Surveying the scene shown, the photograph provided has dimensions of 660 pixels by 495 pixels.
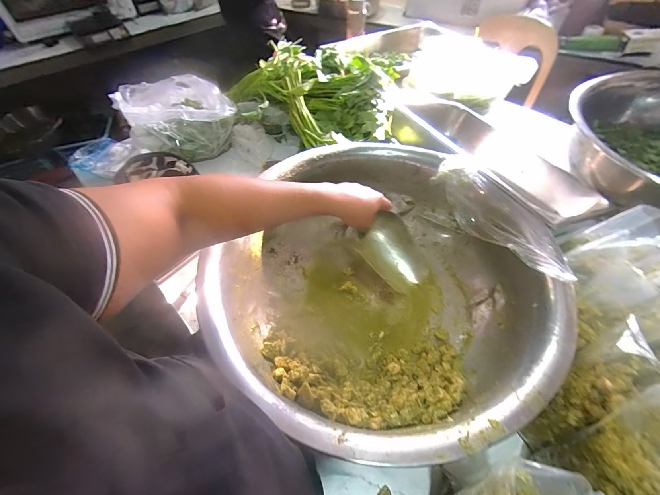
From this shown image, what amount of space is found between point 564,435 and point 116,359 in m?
0.53

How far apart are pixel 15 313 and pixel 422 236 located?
0.66m

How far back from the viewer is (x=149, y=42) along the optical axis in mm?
1943

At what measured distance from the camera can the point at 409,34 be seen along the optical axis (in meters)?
1.36

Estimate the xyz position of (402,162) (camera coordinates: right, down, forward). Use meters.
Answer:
(0.155, -0.180, 0.651)

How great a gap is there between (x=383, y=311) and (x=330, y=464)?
0.869 ft

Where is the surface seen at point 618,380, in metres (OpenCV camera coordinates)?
(0.362, 0.167, 0.383)

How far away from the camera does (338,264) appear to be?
2.164 feet

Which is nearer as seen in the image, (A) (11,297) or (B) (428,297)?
(A) (11,297)

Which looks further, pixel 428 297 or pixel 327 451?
pixel 428 297

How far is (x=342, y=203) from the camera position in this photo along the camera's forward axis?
392 mm

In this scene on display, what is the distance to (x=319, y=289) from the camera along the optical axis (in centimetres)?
62.9

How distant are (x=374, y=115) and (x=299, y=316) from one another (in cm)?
62.2

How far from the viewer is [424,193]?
26.55 inches

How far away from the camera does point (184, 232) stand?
0.32 m

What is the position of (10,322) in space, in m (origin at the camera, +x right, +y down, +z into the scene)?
(-0.151, 0.036, 0.144)

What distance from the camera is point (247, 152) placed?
2.929ft

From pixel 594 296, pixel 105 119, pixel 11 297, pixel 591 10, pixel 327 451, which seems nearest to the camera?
pixel 11 297

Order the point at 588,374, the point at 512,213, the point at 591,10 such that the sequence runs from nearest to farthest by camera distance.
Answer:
the point at 588,374
the point at 512,213
the point at 591,10

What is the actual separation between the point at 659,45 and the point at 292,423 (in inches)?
79.09

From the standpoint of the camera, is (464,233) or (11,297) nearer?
(11,297)

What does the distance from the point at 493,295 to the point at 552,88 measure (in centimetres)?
150.2

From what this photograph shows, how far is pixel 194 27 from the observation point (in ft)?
6.53
